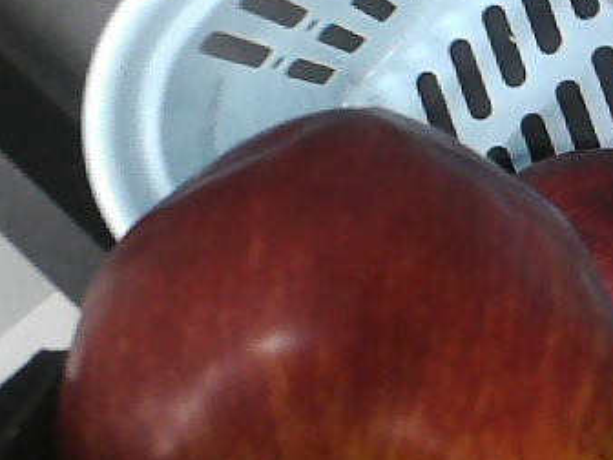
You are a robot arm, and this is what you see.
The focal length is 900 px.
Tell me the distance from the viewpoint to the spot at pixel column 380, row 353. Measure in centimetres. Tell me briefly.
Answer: 9.0 centimetres or so.
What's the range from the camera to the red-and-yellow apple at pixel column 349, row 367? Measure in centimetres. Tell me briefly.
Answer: It's roughly 8.9 centimetres from the lens.
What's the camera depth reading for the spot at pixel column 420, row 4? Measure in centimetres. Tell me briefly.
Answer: Somewhere near 32.0 centimetres.
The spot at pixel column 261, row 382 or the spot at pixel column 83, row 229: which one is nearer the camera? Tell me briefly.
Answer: The spot at pixel column 261, row 382.
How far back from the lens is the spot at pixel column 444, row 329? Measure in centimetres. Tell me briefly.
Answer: That's 9.2 centimetres.
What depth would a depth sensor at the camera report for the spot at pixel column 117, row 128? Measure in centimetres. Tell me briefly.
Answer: Roughly 22.8 centimetres.
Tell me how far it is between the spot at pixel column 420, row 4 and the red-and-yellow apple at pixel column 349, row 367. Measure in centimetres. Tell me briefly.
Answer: 25.3 centimetres or so.
